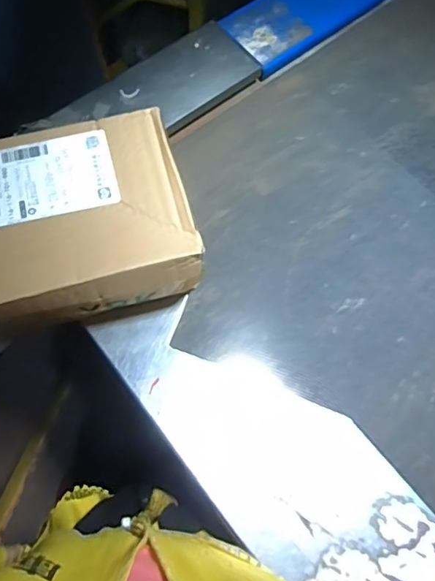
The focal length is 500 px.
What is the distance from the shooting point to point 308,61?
69.9 centimetres

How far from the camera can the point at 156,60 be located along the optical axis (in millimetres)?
629

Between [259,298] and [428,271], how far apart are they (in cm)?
20.7

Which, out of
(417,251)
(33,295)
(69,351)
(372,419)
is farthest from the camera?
(69,351)

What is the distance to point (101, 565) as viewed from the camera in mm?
354

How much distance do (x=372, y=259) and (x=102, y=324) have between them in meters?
0.33

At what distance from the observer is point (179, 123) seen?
63.2cm

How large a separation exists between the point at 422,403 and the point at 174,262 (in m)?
0.32

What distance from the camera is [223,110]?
2.145 ft

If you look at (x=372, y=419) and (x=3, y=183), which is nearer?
(x=3, y=183)

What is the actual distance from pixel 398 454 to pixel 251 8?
1.989 feet

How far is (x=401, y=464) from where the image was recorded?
536mm

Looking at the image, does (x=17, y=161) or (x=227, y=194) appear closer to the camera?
(x=17, y=161)

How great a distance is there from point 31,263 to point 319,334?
32.0 centimetres

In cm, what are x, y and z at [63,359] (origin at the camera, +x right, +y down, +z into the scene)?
(-39.3, 17.3, 128.0)

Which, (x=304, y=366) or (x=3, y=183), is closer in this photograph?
(x=3, y=183)

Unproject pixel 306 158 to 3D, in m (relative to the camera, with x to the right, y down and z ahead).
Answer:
(0.117, -0.174, 0.649)

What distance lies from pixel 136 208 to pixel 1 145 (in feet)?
0.46

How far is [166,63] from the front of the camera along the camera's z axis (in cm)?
63.3

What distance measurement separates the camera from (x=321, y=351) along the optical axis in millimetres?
567

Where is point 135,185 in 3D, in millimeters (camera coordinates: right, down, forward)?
(-75, -97, 447)

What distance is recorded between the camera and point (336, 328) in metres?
0.58

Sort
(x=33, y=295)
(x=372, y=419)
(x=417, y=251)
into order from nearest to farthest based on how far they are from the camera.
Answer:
(x=33, y=295), (x=372, y=419), (x=417, y=251)
